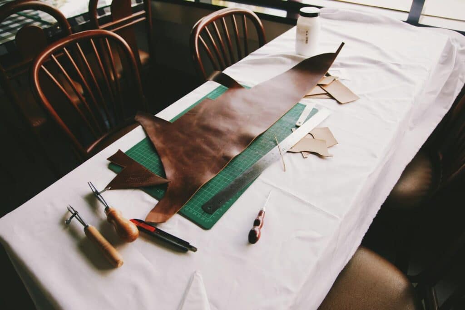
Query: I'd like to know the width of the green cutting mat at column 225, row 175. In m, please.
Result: 0.255 meters.
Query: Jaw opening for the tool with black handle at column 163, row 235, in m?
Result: 0.019 meters.
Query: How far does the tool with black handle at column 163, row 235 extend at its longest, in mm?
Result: 149 millimeters.
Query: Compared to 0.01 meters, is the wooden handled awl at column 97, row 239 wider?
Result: Yes.
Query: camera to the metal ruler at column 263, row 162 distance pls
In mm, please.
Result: 915 millimeters.
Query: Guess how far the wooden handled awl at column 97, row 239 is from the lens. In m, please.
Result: 0.755 meters.
